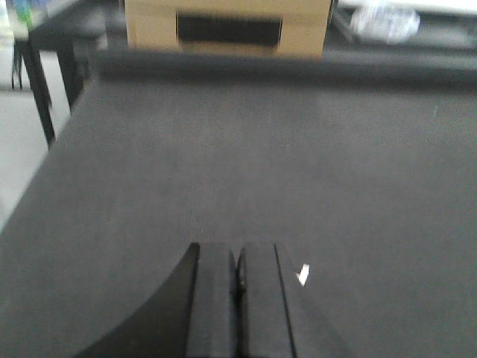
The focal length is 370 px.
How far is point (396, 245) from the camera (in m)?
0.522
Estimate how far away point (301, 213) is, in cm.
55.9
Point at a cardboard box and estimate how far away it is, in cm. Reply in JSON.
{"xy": [261, 27], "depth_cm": 85.6}
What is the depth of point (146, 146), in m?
0.675
